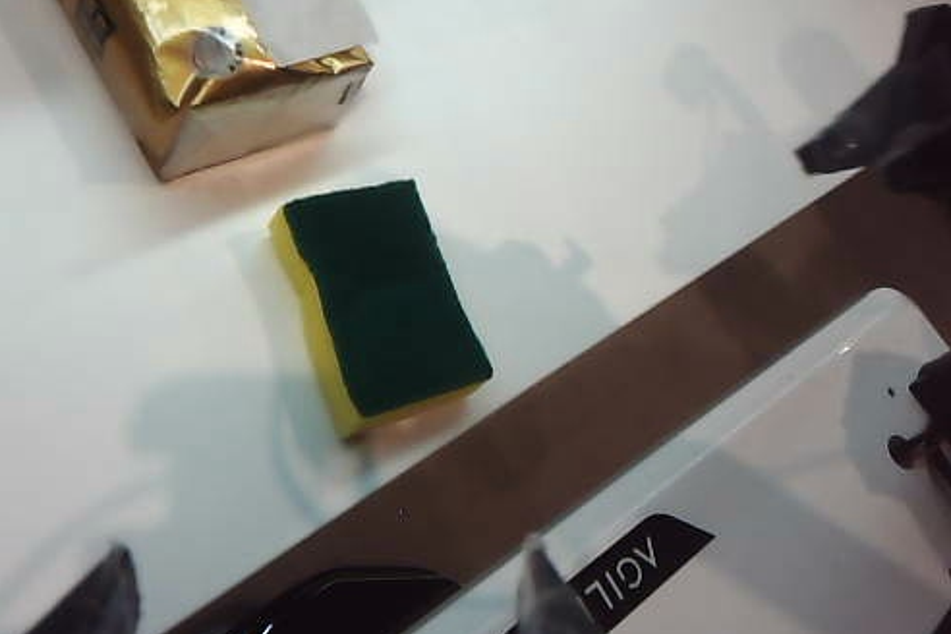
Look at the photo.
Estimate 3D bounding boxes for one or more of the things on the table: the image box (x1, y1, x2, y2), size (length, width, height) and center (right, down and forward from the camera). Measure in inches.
green and yellow sponge: [271, 182, 493, 437], [4.1, 2.8, 1.2], [-1.8, -0.2, 15.6] in

